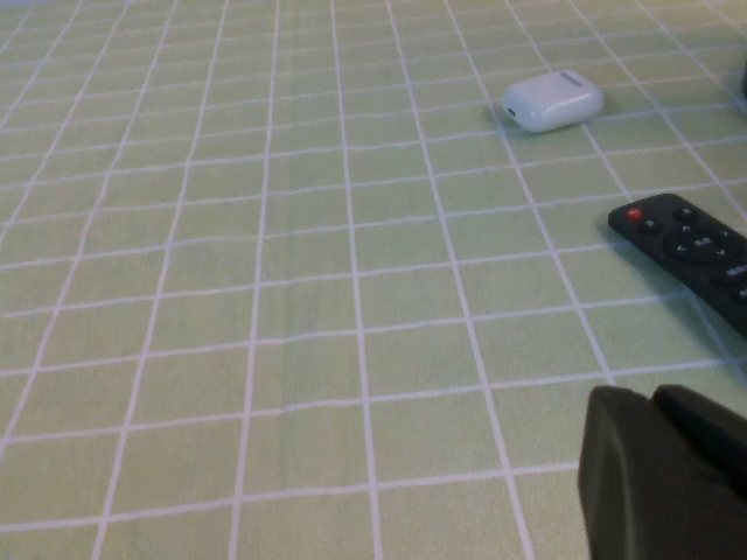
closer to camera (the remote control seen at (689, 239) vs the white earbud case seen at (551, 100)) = The remote control.
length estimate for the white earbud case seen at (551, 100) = 6 cm.
